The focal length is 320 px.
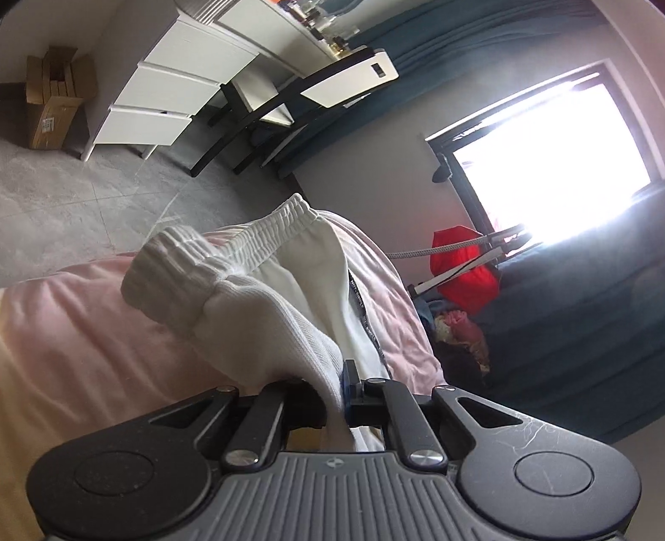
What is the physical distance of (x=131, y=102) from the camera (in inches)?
29.01

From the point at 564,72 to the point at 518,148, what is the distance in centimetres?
64.8

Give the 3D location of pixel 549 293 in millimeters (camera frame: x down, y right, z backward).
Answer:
(112, 1214, -1458)

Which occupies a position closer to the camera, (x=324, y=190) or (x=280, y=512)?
(x=280, y=512)

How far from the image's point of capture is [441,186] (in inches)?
65.88

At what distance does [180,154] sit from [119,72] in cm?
62.8

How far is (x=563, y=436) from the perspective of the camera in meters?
0.054

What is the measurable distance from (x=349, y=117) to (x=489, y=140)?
85.5 centimetres

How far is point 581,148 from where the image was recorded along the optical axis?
4.460 ft

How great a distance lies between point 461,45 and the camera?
1.322 m

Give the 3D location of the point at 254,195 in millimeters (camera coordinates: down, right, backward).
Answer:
(-414, -423, -1653)

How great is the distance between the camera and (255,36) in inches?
30.06

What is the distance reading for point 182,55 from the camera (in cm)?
68.3

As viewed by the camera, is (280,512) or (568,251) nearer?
(280,512)

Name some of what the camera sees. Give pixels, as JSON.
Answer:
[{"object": "white trousers", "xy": [265, 275]}]

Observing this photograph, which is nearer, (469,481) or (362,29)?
(469,481)

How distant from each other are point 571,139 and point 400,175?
114.1cm

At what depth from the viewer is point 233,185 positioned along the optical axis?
1.530 metres
